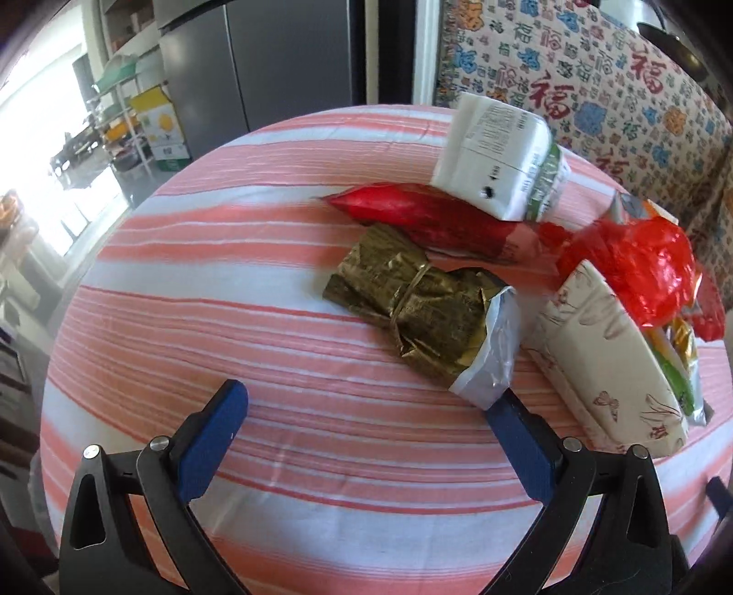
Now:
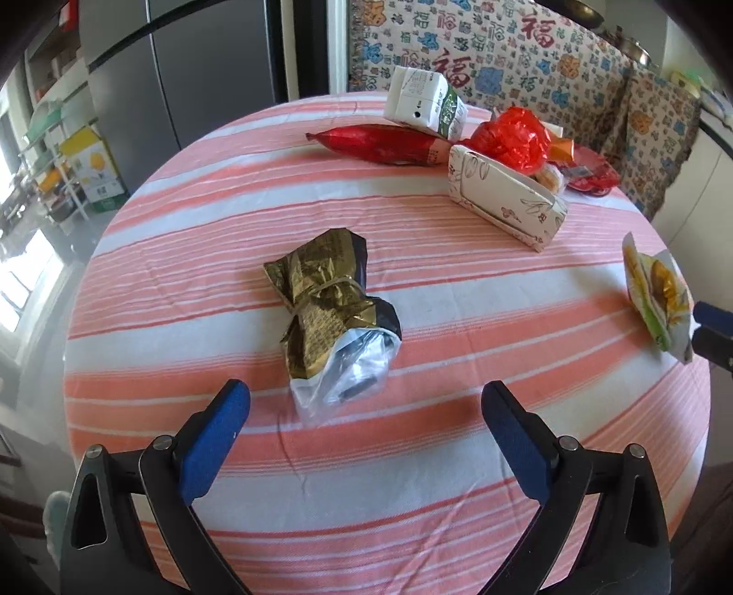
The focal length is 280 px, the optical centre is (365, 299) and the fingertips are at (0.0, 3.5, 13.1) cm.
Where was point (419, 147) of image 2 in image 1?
[489, 235]
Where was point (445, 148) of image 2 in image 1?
[531, 241]
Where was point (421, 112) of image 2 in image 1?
[496, 189]
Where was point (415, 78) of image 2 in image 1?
[492, 119]
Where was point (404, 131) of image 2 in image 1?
[468, 209]
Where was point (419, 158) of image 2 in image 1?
[487, 251]
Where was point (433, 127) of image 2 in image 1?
[515, 214]
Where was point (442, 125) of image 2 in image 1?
[532, 205]
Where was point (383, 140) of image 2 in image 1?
[433, 217]
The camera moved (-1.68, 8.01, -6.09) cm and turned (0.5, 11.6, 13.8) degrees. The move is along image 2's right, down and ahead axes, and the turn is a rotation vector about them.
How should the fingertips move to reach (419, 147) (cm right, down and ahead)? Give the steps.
Match in image 1: (489, 235)
Lens distortion: too large to triangulate
Estimated depth ≈ 19.6 cm
Right of the camera ≈ 4.3 cm
Down from the camera ≈ -12.1 cm
Offset = (right, down, depth) - fingertips = (4.3, -12.1, 19.6) - (0.0, 3.5, 13.1) = (4.3, -15.6, 6.5) cm
Between the fingers? no
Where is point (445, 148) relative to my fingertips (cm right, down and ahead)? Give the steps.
Match in image 1: (531, 241)
Lens distortion: too large to triangulate
Estimated depth ≈ 19.6 cm
Right of the camera ≈ 6.5 cm
Down from the camera ≈ -12.3 cm
Offset = (right, down, depth) - fingertips = (6.5, -12.3, 19.6) - (0.0, 3.5, 13.1) = (6.5, -15.8, 6.5) cm
Between the fingers? no
